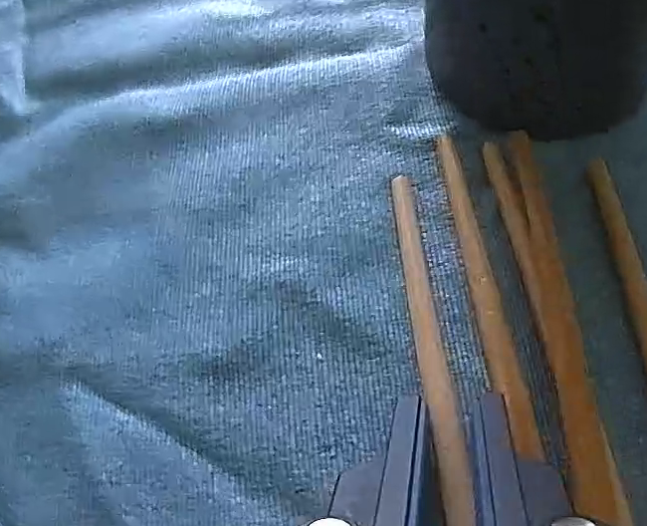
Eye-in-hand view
Question: Distance of the surface at (360, 101) from camera < 30 cm?
Answer: Yes

Question: What's the range from the camera to the surface at (533, 163)? In cm, please. A rough figure will do.
Answer: 16

Question: What depth would a depth sensor at the camera report for the surface at (480, 108)? In cm, please. A rough figure will do.
Answer: 17

Question: So how far is the surface at (612, 219) from the surface at (360, 101)? In cm, please. A rough figure will do.
Answer: 8

Question: Does the camera see the surface at (612, 219) at a greater distance than the surface at (385, 32)?
Answer: No

Question: Can you estimate how far the surface at (533, 163) is from the surface at (480, 108)? In cm, please. A rough figure will do.
Answer: 2

Question: Taking depth into account, what's the distance between the surface at (385, 32) and the surface at (617, 322)? In cm, please. A rough figure will do.
Answer: 13

Question: Please tell me the depth of the surface at (617, 322) as seen from the camera. In cm, please. A rough figure will do.
Answer: 13

